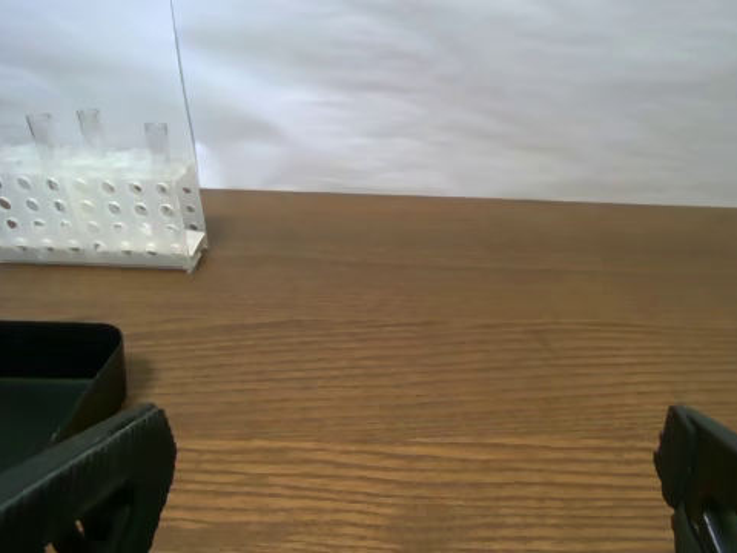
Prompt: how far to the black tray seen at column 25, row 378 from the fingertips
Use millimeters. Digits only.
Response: 346

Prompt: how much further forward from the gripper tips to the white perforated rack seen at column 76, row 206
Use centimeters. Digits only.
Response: 29.9

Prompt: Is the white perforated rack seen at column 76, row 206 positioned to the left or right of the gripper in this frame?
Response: left

